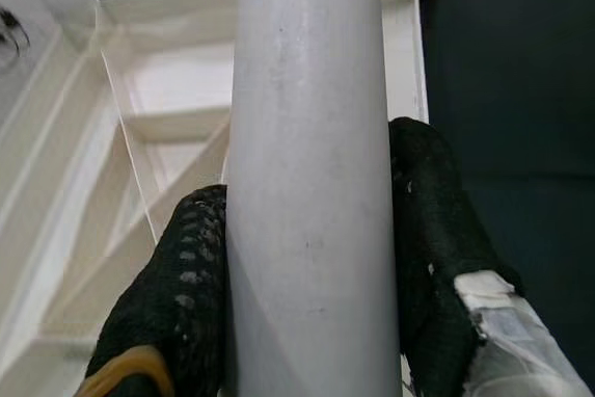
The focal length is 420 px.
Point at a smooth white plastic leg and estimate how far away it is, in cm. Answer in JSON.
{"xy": [315, 350], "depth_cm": 6.3}
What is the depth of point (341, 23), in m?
0.08
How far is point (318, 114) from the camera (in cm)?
7.2
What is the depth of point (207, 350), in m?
0.06
